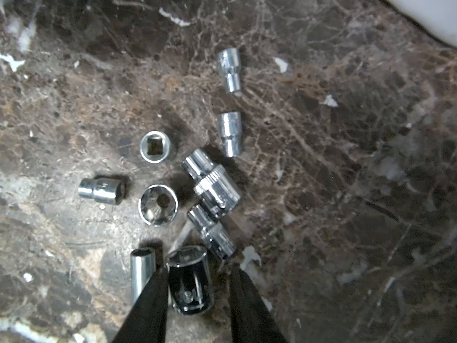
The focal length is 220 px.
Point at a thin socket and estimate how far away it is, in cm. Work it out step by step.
Position in the image: (102, 189)
Edges: (79, 187), (125, 193)
Span in pixels = sqrt((125 - 79)^2 + (193 - 187)^2) = 46 px
True span ≈ 2.1 cm
Distance from the camera = focal length * true span / span in pixels = 220 * 2.1 / 46 = 10.0 cm
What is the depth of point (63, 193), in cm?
11.5
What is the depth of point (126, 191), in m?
0.11
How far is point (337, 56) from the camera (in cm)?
10.8
